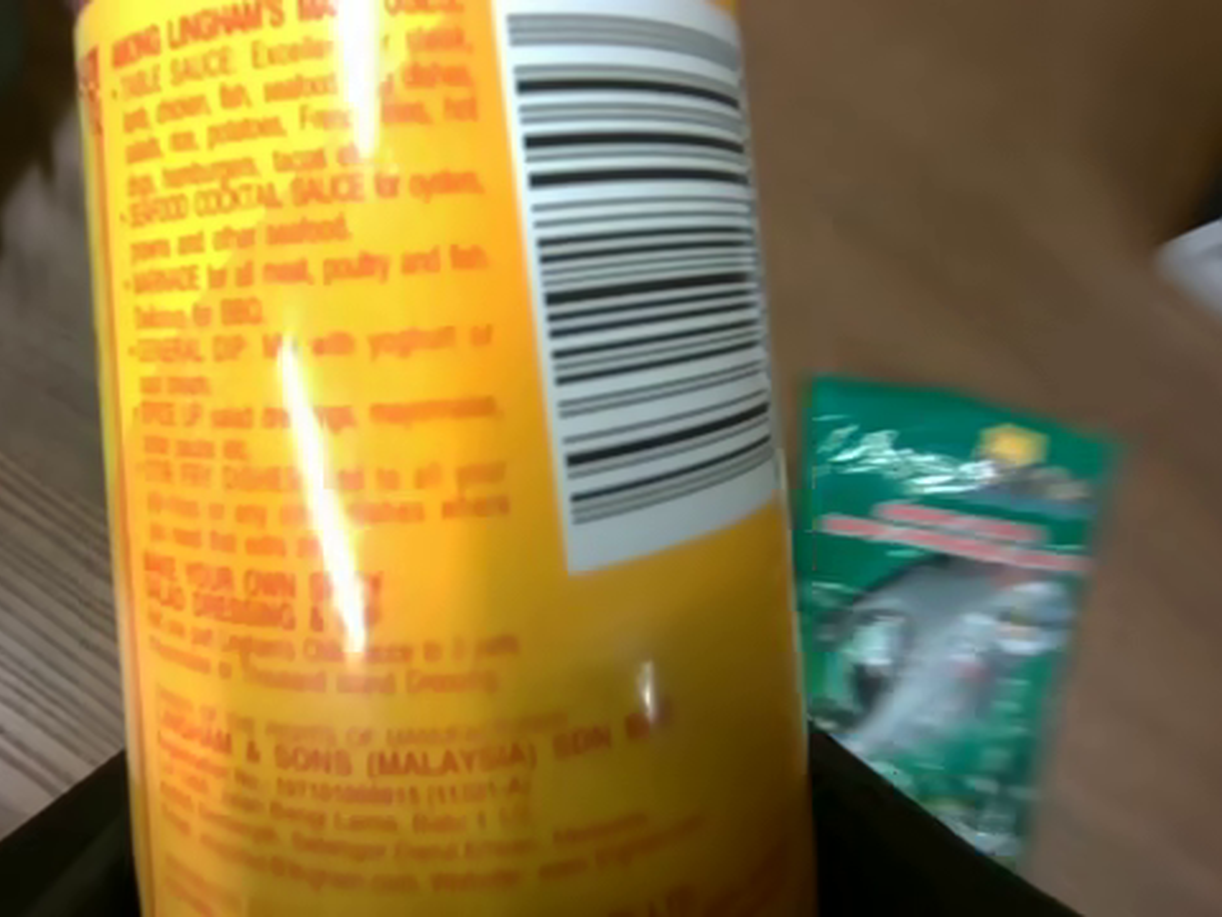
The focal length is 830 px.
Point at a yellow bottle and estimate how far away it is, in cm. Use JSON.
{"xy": [411, 459], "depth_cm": 5.3}
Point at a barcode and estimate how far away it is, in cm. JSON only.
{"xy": [627, 281], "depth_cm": 5.7}
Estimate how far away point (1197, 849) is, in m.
0.381
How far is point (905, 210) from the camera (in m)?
0.358
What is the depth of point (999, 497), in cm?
34.6
